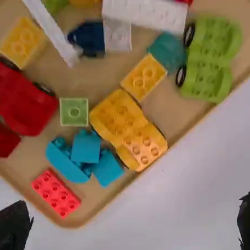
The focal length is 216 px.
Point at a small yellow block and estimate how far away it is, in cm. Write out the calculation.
Position in the image: (144, 76)
Edges: (129, 92), (159, 63)
Size in pixels = √((159 - 129)² + (92 - 63)²) = 42 px
Real size ≈ 4.8 cm
Distance = focal length · real size / size in pixels = 216 · 4.8 / 42 = 24.7 cm
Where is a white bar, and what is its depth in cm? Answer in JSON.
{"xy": [145, 13], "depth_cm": 23.8}
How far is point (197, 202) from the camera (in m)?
0.307
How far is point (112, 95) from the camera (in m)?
0.253
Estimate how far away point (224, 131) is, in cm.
29.1
